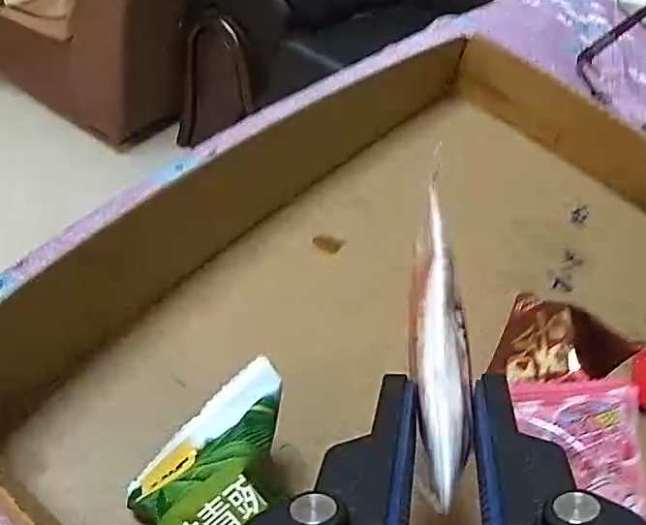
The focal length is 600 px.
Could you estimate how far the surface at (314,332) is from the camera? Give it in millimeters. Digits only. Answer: 194
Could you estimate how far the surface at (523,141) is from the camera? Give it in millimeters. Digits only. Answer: 309
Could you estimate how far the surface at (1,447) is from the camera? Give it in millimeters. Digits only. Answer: 143
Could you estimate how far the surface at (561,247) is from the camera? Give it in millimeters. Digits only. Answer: 252
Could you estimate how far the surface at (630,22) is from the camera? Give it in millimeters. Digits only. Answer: 394
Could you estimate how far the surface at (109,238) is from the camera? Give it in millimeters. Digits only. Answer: 160
